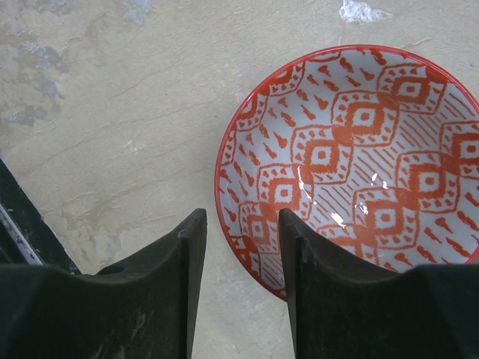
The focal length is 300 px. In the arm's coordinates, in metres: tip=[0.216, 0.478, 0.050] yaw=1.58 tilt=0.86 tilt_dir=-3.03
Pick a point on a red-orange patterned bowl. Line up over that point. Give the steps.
Red-orange patterned bowl: at (356, 138)
Where the gripper would land: (242, 214)
Offset right in the image ~ 0.060 m
Offset up in the image ~ 0.039 m
Image right, in the arm's axes = (cos(yaw), sin(yaw)) = (cos(1.58), sin(1.58)) = (-0.009, 1.000)
Image up, in the arm's axes = (-sin(yaw), cos(yaw)) = (-1.000, -0.009)
Move = offset right * image right + offset up * image up = 0.060 * (-0.009, 1.000) + 0.039 * (-1.000, -0.009) = (-0.040, 0.060) m
Goal = tip + move = (0.216, 0.478) + (-0.040, 0.060) = (0.176, 0.538) m
Distance to move = sqrt((-0.040)**2 + 0.060**2) = 0.072 m
Lined up already (within 0.02 m)? 0.072 >= 0.02, so no
